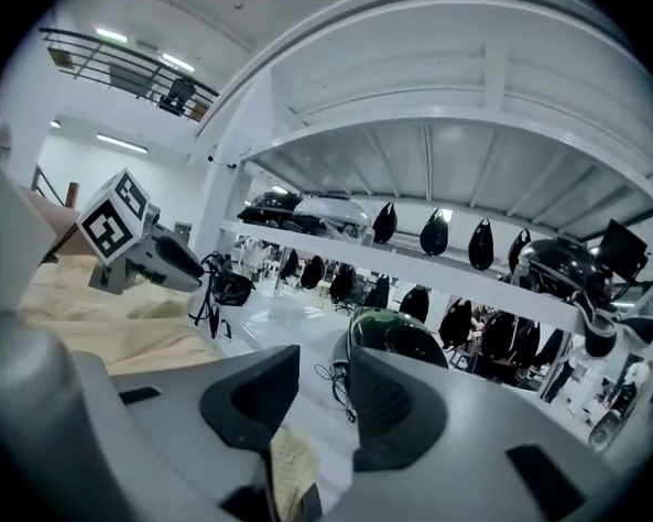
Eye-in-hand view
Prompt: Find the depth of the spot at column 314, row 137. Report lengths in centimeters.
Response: Approximately 54.9 cm

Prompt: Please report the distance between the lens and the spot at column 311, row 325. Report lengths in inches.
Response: Approximately 34.2 in

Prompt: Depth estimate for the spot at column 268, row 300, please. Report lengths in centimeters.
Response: Approximately 109.2 cm

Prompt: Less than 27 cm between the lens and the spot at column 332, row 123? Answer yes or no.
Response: No

